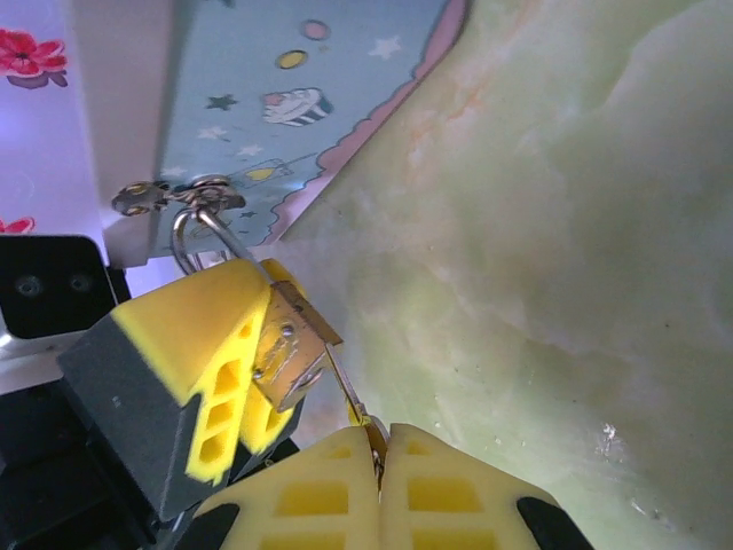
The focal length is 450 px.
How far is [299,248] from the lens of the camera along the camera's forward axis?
20.8cm

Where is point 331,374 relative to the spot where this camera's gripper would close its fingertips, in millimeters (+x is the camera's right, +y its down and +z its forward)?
(-19, 8, 107)

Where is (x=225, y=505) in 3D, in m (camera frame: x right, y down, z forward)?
(-0.021, 0.033, 0.064)

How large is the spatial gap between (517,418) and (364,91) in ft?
0.29

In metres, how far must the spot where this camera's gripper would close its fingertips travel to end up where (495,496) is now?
0.03

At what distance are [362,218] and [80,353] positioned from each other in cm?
9.5

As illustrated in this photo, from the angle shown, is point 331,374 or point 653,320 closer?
point 653,320

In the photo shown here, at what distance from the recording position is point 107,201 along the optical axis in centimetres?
13.7

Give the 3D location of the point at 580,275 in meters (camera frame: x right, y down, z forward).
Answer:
(0.041, 0.000, 0.086)

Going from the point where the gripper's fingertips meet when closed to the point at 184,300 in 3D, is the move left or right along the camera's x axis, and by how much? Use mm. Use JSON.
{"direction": "left", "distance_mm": 52}

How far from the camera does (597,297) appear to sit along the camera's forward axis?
0.273 feet

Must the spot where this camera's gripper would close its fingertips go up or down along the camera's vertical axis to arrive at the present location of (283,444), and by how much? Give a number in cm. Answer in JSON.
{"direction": "down", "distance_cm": 3.0}

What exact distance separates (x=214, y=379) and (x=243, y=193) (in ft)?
0.23

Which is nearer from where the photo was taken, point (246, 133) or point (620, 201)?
point (620, 201)

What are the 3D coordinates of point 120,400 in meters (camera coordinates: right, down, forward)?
(-0.068, 0.034, 0.121)

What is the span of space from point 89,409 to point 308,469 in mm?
90

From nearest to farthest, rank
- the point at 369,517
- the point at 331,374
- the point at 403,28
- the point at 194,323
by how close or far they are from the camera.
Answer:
the point at 369,517 → the point at 403,28 → the point at 194,323 → the point at 331,374

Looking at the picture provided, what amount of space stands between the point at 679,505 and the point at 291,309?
94mm

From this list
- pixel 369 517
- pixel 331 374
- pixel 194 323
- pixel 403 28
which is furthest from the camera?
pixel 331 374

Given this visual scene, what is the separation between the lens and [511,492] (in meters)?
0.07

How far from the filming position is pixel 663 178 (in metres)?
0.07

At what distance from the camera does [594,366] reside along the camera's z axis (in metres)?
0.09

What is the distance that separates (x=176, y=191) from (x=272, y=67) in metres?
0.06

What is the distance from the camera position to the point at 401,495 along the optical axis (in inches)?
2.58

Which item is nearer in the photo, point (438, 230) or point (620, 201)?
point (620, 201)

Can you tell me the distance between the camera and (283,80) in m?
0.10

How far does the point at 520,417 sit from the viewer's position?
105 mm
